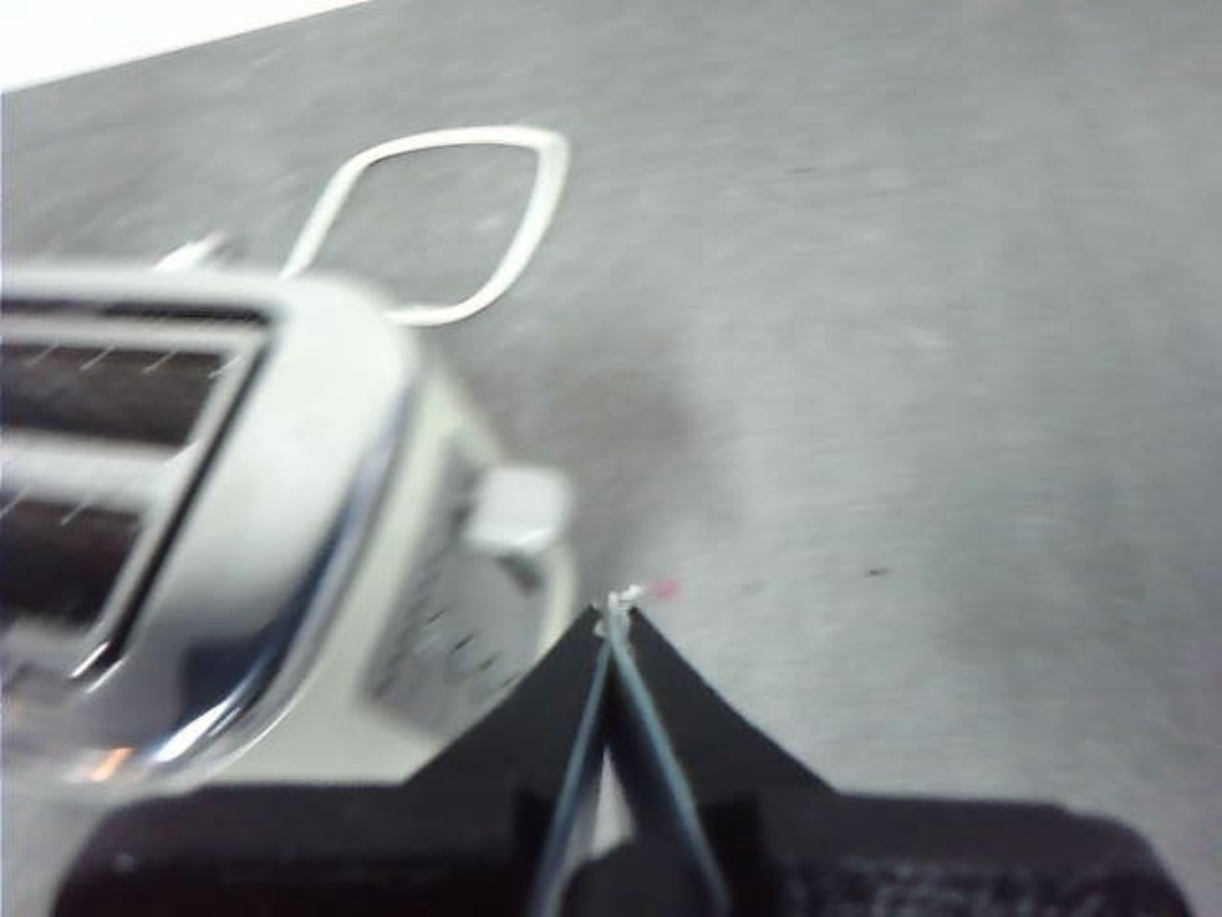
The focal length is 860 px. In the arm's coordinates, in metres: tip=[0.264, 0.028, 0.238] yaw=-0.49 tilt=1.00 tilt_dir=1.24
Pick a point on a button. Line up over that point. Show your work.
Button: at (518, 511)
Spot straight below the gripper: (761, 874)
Error right in the image ≈ -0.054 m
Error up in the image ≈ 0.079 m
Image right, in the arm's axes = (cos(yaw), sin(yaw)) = (cos(-0.49), sin(-0.49)) = (0.882, -0.471)
Image up, in the arm's axes = (-sin(yaw), cos(yaw)) = (0.471, 0.882)
Move = error right · image right + error up · image up = -0.054 · (0.882, -0.471) + 0.079 · (0.471, 0.882) = (-0.010, 0.095) m
Goal = tip + move = (0.264, 0.028) + (-0.010, 0.095) = (0.254, 0.123) m
Distance to move = √((-0.010)² + 0.095²) = 0.096 m
Lined up before moving (within 0.02 m)? 0.096 ≥ 0.02, so no
